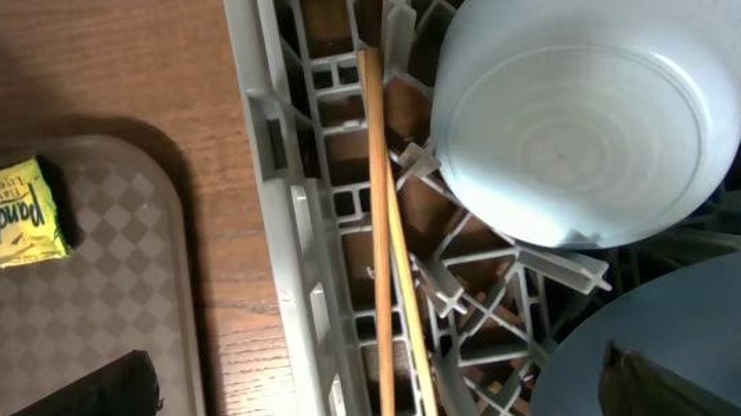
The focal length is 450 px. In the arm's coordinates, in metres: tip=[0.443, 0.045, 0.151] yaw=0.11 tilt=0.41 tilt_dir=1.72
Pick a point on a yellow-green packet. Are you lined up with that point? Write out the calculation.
Yellow-green packet: pixel (0, 208)
Spot straight below the gripper: (374, 289)
Offset right in the image ≈ -0.205 m
Offset up in the image ≈ 0.041 m
Image right, in the arm's axes = (cos(yaw), sin(yaw)) = (cos(0.11), sin(0.11)) = (0.994, 0.110)
Image up, in the arm's axes = (-sin(yaw), cos(yaw)) = (-0.110, 0.994)
Move = offset right × image right + offset up × image up = -0.205 × (0.994, 0.110) + 0.041 × (-0.110, 0.994) = (-0.208, 0.018) m
Target = tip + move = (0.443, 0.045) + (-0.208, 0.018) = (0.235, 0.063) m
Distance to move = √((-0.208)² + 0.018²) = 0.209 m
Lined up (within 0.02 m)? 0.209 ≥ 0.02, so no
